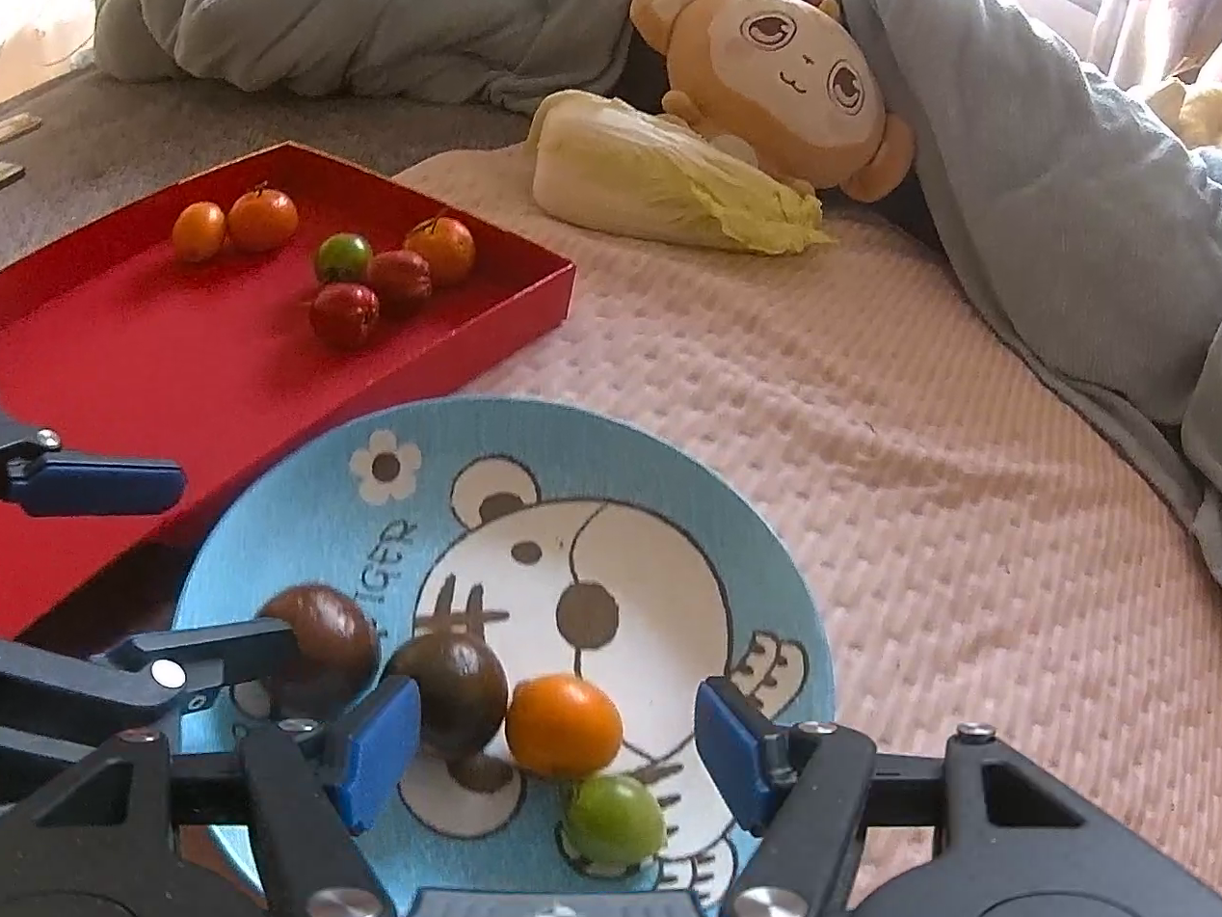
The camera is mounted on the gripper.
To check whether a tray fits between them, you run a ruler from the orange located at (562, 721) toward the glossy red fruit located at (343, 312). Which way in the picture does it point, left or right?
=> left
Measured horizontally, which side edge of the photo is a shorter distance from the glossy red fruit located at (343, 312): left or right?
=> left
